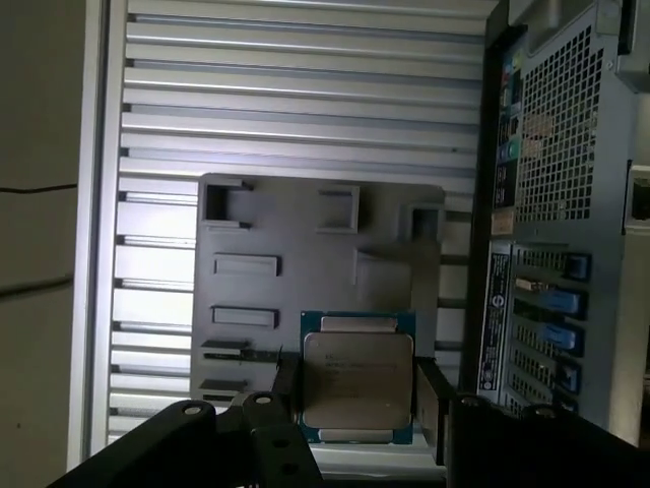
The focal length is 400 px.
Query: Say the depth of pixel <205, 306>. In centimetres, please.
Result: 35.6cm
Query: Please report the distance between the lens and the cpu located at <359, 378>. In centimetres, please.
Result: 15.6cm
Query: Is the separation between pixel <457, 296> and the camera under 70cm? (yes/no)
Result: yes
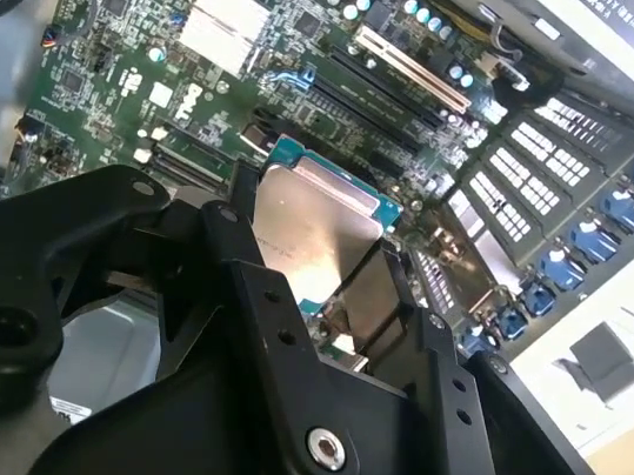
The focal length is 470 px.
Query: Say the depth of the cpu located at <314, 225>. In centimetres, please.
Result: 14.6cm
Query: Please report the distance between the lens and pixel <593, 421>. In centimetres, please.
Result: 53.2cm
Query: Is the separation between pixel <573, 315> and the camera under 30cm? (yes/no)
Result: yes
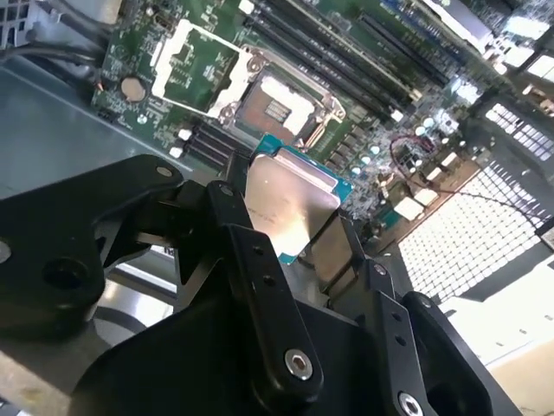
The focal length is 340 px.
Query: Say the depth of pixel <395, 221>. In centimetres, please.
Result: 34.8cm
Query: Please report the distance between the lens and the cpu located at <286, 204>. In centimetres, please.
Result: 14.6cm
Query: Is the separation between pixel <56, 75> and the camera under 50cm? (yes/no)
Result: yes
